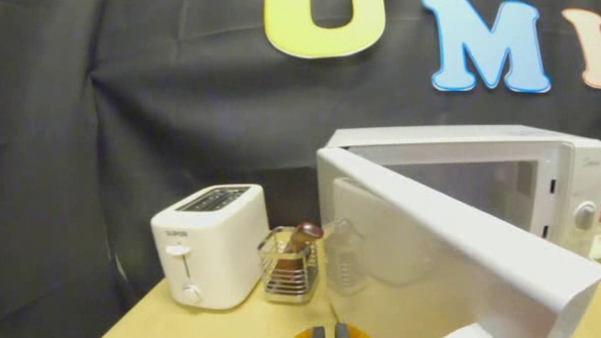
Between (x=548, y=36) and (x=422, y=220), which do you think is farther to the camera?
(x=548, y=36)

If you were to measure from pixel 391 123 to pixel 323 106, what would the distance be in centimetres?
17.0

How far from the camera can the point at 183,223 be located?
17.43 inches

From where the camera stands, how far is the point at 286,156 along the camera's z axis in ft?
2.515

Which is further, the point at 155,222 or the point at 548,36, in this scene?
the point at 548,36

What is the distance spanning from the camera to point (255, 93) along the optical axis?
747mm

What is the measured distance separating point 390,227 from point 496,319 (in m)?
0.105

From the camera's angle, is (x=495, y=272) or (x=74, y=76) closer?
(x=495, y=272)

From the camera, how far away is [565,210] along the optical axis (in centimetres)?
35.4

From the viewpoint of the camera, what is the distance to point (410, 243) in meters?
0.170

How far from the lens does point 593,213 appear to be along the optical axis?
0.336 m

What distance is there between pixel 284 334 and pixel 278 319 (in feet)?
0.130

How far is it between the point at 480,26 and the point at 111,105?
101.3 centimetres

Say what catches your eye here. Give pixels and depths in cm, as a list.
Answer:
- white microwave door [458, 267]: 12.5 cm
- white two-slot toaster [208, 242]: 44.3 cm

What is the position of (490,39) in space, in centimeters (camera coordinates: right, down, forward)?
(48.4, -39.2, 67.3)

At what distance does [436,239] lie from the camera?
0.470 ft

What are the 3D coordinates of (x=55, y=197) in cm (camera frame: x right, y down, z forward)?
(-60.3, 6.9, 62.1)

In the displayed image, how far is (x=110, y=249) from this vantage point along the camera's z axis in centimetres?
77.8
